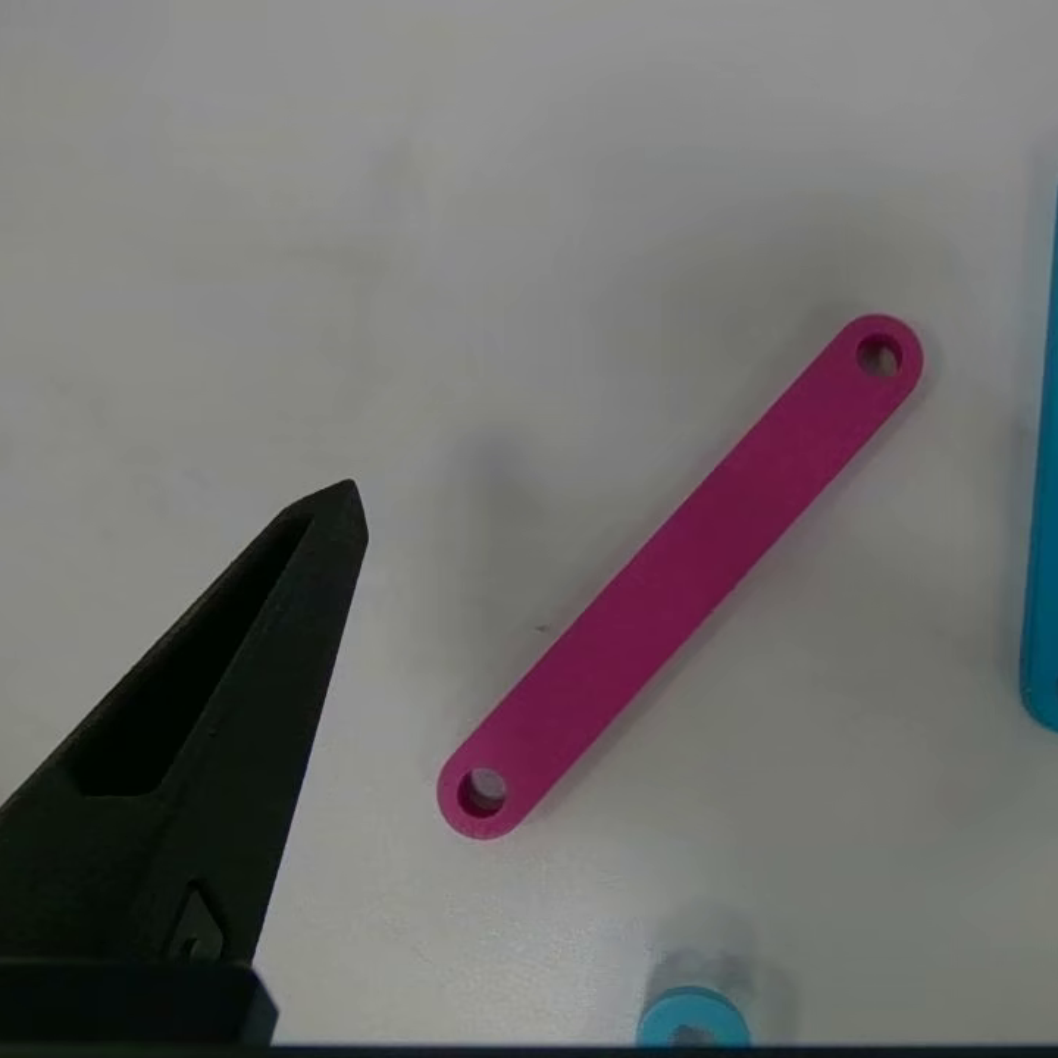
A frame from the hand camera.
physical length of the pink bar at pixel (842, 398) - 127 mm
camera-to-pink bar at pixel (842, 398) distance - 183 mm
the pink bar at pixel (842, 398) grasp width - 18 mm
